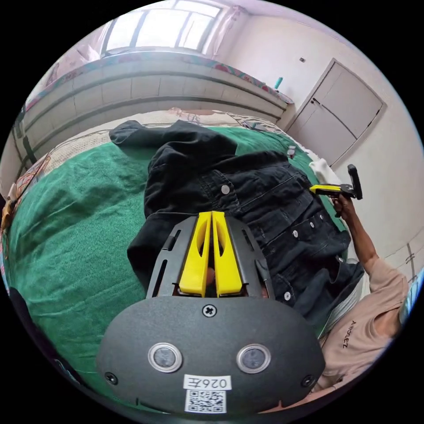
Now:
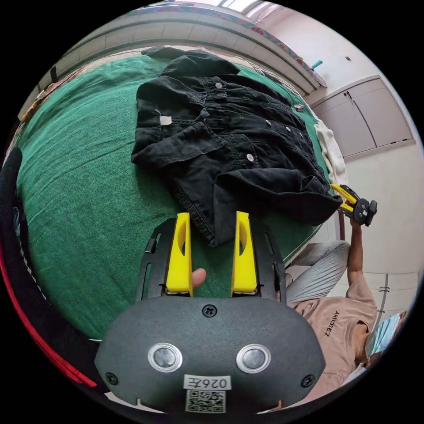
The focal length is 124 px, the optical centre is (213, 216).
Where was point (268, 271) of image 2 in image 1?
on the gripper
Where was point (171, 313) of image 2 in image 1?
on the gripper
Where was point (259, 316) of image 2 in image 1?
on the gripper
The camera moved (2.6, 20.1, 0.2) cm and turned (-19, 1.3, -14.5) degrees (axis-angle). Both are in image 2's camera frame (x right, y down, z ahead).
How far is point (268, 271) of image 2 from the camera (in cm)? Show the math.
Same point in image 1: it moves with the camera, so can't triangulate
Estimated depth ≈ 7.0 cm
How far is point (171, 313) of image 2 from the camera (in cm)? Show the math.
Same point in image 1: it moves with the camera, so can't triangulate
Estimated depth ≈ 4.4 cm
